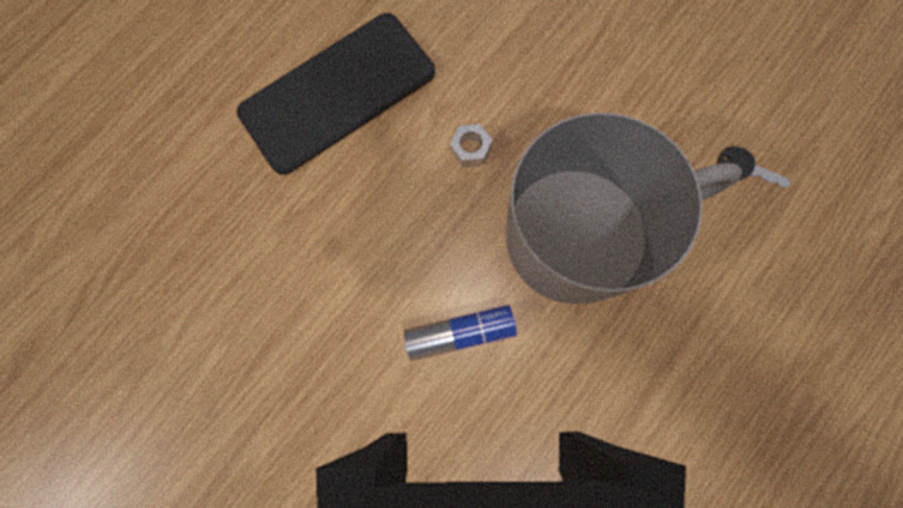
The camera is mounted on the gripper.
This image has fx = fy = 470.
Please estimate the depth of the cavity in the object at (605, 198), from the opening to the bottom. 72 mm
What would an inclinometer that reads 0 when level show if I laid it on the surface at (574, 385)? 0 degrees
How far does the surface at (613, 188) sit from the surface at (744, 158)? 96 mm
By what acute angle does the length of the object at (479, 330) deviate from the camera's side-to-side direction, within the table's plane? 13 degrees
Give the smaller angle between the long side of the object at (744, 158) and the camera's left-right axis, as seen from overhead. 27 degrees
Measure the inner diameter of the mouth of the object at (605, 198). 96 mm
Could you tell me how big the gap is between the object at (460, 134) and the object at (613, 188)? 35 mm
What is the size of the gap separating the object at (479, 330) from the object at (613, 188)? 19 mm
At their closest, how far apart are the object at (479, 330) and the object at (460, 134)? 102 mm
